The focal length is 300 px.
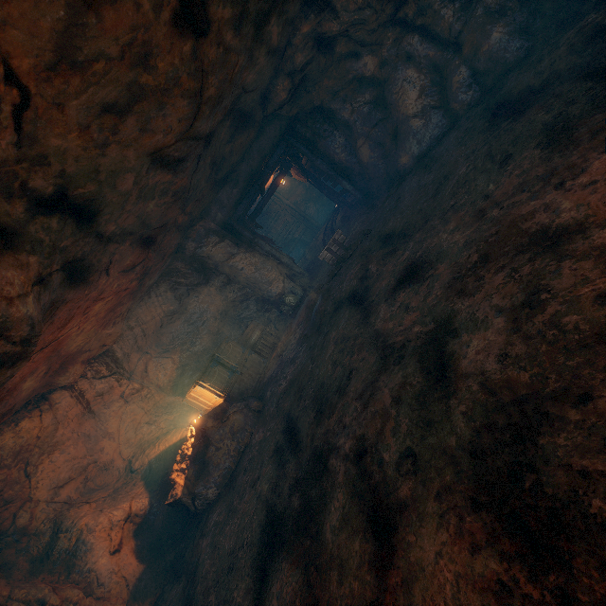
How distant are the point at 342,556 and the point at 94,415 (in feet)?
32.6

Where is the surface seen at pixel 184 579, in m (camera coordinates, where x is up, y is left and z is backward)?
(-5.84, 2.52, -6.41)

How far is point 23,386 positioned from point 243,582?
6458 mm

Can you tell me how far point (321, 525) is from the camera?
3857 mm

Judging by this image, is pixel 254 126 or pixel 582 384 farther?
pixel 254 126

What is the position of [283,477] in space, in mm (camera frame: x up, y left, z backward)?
(-3072, 341, -5328)

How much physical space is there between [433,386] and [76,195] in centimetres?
536

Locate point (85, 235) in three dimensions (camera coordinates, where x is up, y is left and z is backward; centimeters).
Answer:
(113, 363, -506)

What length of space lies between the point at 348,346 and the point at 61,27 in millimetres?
5634

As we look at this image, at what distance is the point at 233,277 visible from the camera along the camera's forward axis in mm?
13109

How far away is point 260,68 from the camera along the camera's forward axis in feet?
20.7

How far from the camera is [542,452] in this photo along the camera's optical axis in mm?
2236

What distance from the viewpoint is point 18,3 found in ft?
7.61

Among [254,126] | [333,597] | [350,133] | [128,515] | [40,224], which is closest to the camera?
[333,597]

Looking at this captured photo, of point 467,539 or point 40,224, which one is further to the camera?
point 40,224

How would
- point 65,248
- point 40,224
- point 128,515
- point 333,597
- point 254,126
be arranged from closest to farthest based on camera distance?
point 333,597 → point 40,224 → point 65,248 → point 128,515 → point 254,126

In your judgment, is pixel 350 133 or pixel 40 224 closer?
pixel 40 224

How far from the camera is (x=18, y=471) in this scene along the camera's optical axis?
7.39 m

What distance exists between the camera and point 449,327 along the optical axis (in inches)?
156

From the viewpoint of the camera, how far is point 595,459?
6.42 ft

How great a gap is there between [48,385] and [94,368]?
4.31 ft

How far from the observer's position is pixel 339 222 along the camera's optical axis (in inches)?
614

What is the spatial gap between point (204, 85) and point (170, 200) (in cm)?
298
